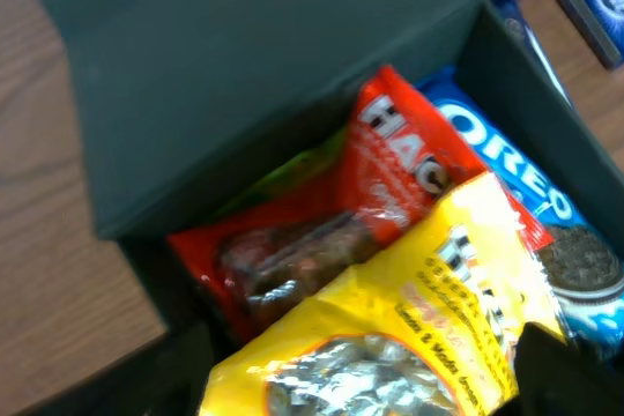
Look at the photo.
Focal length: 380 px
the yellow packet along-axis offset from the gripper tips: 3.6 centimetres
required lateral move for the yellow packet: right
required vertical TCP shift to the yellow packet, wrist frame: down: 3.9 centimetres
